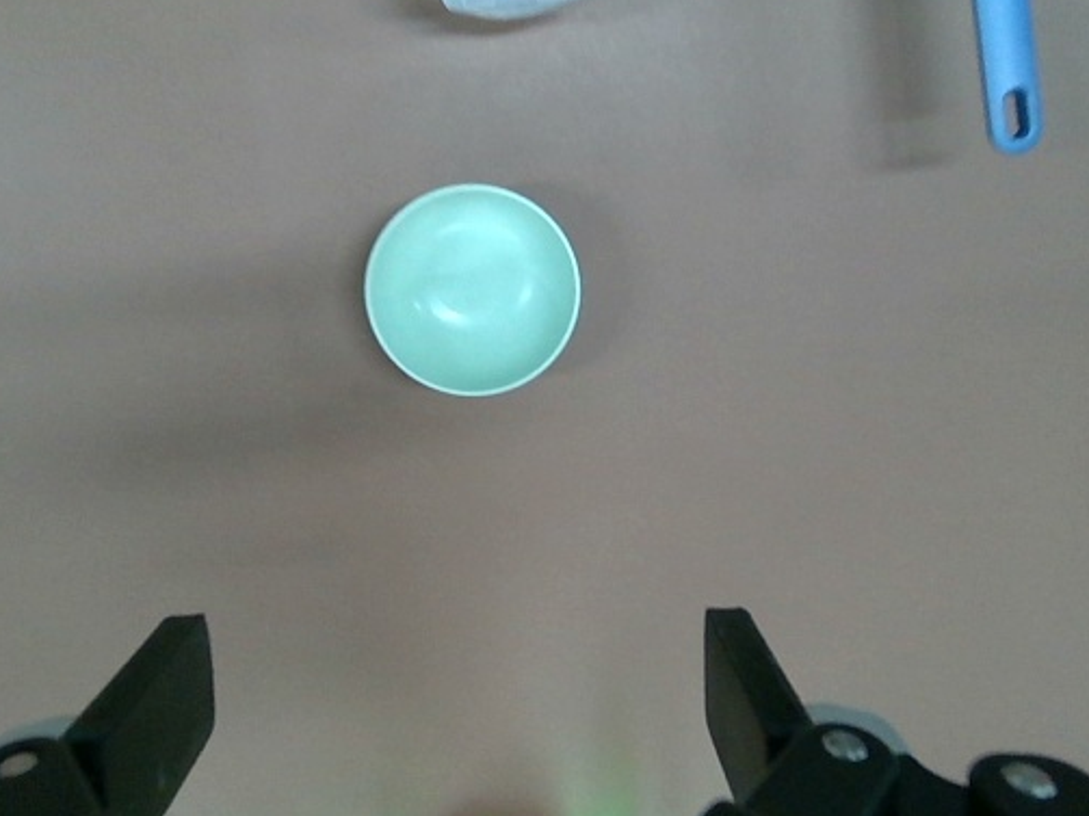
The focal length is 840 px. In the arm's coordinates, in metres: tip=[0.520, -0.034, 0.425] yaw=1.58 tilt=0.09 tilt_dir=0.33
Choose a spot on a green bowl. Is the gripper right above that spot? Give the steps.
Green bowl: pixel (473, 275)
Where the gripper would land: (475, 291)
Error right in the picture ≈ -0.001 m
Error up in the picture ≈ 0.010 m
Picture right, in the arm's axes = (cos(yaw), sin(yaw)) = (cos(1.58), sin(1.58)) = (-0.009, 1.000)
Picture up, in the arm's axes = (-sin(yaw), cos(yaw)) = (-1.000, -0.009)
Move = error right × picture right + error up × picture up = -0.001 × (-0.009, 1.000) + 0.010 × (-1.000, -0.009) = (-0.010, -0.001) m
Goal = tip + move = (0.520, -0.034) + (-0.010, -0.001) = (0.510, -0.035) m
Length of the move = √((-0.010)² + (-0.001)²) = 0.010 m
Lined up (within 0.02 m)? 0.010 < 0.02, so yes
